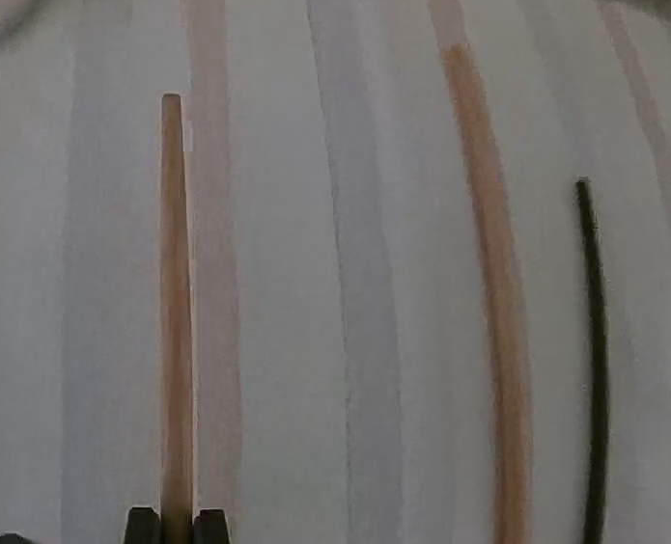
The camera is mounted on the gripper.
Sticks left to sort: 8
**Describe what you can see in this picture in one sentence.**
A thin wooden stick, like a chopstick, is held upright between dark gripper fingers in front of a pale surface with grey, pink, brown and dark stripes.

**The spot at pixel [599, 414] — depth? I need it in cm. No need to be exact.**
20

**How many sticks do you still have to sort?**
I still have 8 sticks to sort.

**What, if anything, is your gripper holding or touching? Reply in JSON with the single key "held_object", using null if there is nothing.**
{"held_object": "thin wooden stick"}

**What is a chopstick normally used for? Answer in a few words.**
Picking up and eating food

